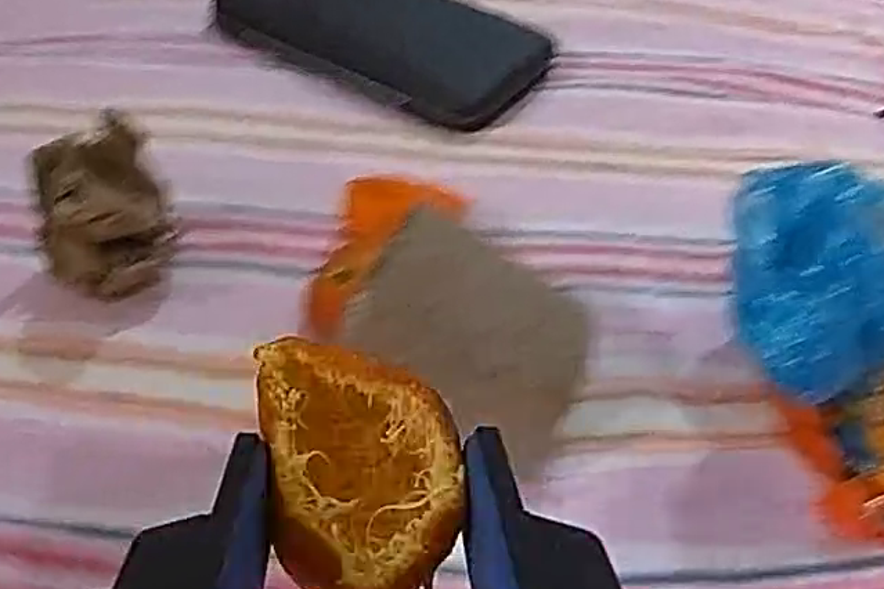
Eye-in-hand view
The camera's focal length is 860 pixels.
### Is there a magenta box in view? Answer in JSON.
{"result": false}

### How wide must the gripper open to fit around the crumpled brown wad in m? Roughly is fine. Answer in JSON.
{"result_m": 0.04}

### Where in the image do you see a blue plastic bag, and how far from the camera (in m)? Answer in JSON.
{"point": [829, 277], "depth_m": 0.19}

